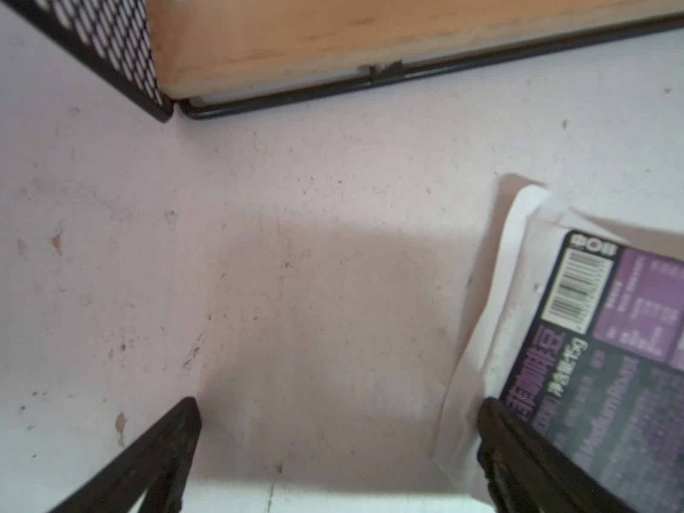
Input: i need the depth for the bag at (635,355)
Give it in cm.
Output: 9.1 centimeters
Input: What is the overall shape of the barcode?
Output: The barcode is rectangular.
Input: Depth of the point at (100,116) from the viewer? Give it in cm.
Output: 9.5 centimeters
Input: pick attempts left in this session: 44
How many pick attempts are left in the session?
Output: 44 pick attempts
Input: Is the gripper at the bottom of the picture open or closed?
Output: open
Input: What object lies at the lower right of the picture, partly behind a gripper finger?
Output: a white packet with a dark and purple label
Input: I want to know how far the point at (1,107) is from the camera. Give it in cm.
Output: 9.4 centimeters
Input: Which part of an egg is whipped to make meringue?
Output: the egg white
